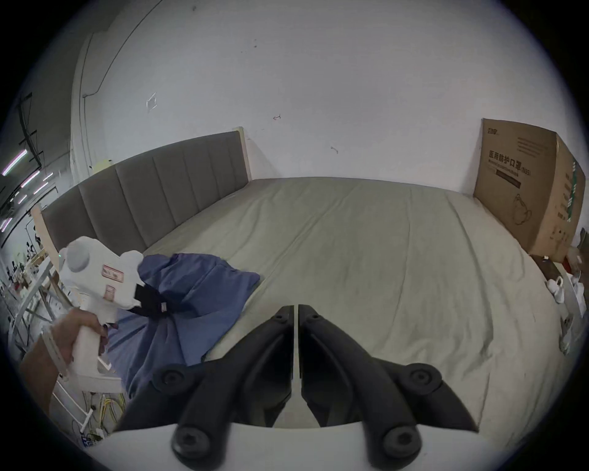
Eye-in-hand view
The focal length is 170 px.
**Estimate depth: the surface at 198,247.
(1) 48.2cm
(2) 496.0cm
(3) 228.1cm
(4) 104.9cm**
1

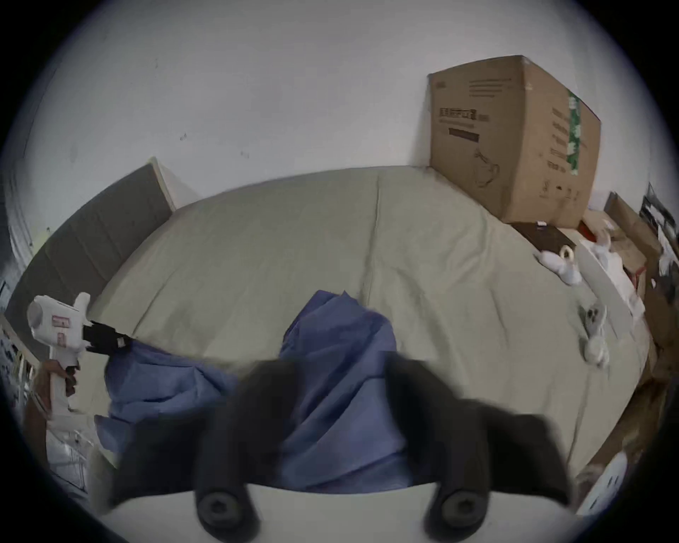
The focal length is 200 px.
**Estimate depth: the surface at 476,125.
(1) 150.6cm
(2) 80.5cm
(3) 43.1cm
(4) 281.5cm**
3

